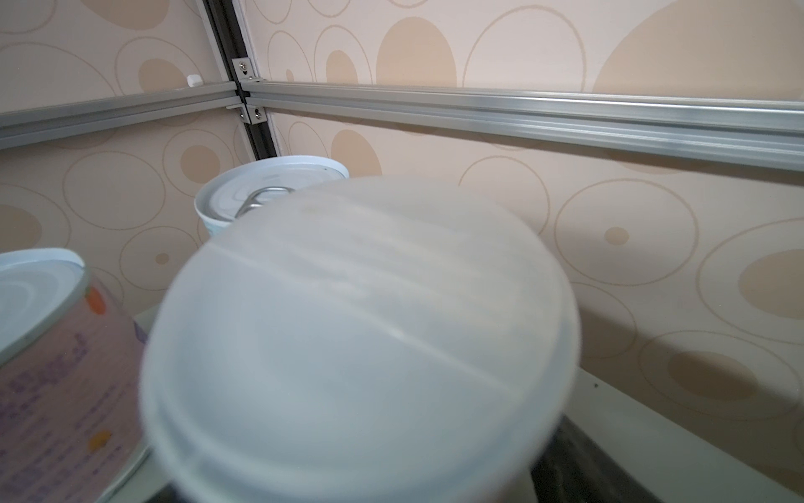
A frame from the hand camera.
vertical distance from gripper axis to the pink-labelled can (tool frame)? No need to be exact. up 1 inch
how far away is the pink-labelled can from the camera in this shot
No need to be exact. 3 inches
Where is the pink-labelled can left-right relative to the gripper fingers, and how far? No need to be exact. left 4 inches
